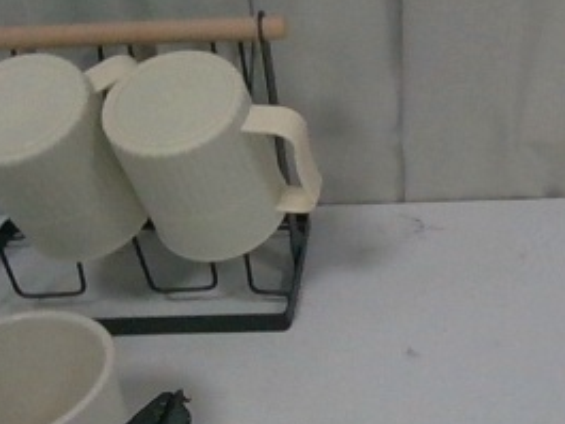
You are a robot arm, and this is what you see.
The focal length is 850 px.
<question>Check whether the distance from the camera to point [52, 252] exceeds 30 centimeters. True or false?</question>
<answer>true</answer>
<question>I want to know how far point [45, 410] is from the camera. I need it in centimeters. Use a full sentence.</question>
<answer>Looking through the camera, point [45, 410] is about 44.7 centimeters away.</answer>
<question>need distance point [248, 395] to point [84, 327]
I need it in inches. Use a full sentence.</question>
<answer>As the crow flies, point [248, 395] to point [84, 327] is 4.7 inches.</answer>
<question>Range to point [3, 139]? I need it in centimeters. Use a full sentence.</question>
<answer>Relative to the camera, point [3, 139] sits at a depth of 45.8 centimeters.</answer>
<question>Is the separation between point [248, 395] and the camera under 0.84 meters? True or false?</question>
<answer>true</answer>
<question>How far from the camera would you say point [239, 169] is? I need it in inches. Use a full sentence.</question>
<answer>From the viewpoint of this photo, point [239, 169] is 18.3 inches away.</answer>
